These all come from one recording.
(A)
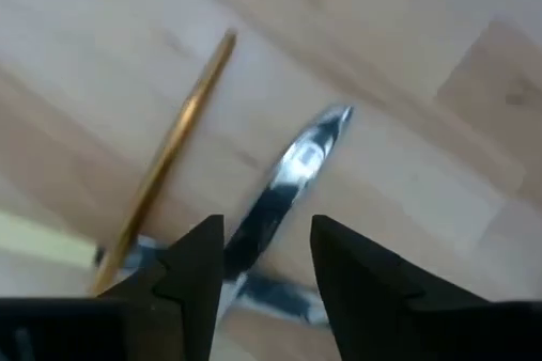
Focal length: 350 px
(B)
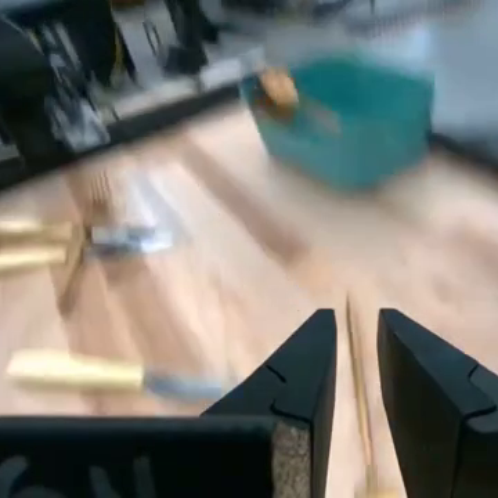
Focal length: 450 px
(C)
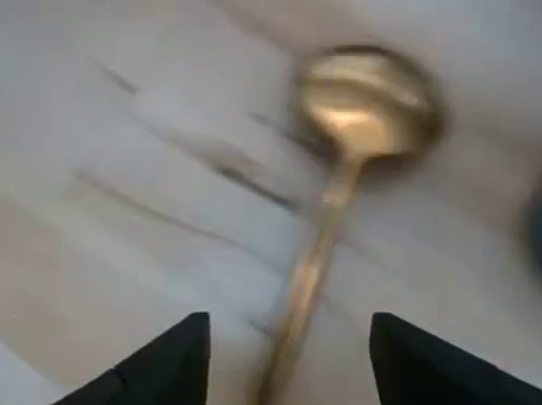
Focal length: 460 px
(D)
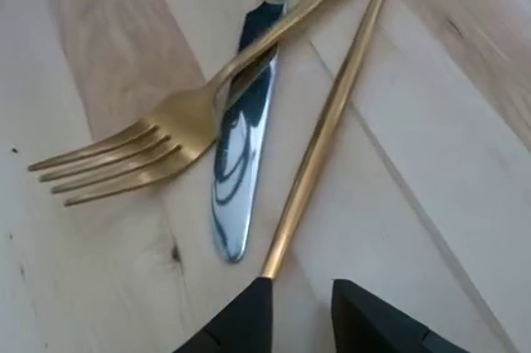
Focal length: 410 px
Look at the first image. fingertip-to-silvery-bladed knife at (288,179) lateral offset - Right by 0.01m
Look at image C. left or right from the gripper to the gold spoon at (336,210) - Right
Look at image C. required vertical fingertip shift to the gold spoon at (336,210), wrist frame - Up by 0.02m
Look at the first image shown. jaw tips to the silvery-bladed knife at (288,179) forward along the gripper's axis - 0.04m
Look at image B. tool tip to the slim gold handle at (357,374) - 0.20m
